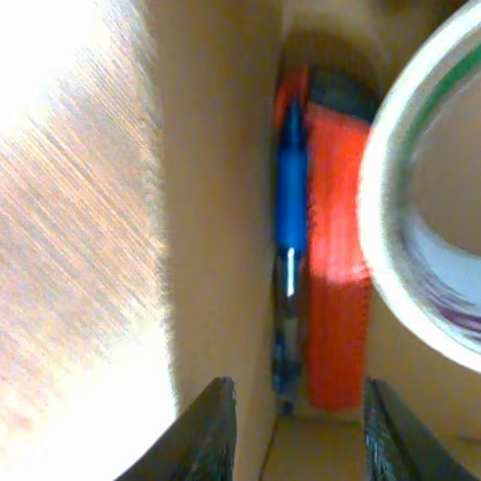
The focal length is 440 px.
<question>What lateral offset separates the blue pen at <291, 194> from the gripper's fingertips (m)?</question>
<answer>0.004 m to the left</answer>
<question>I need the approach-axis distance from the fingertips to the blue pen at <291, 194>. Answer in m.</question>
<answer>approximately 0.080 m</answer>
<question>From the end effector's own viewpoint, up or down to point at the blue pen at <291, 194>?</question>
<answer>up</answer>
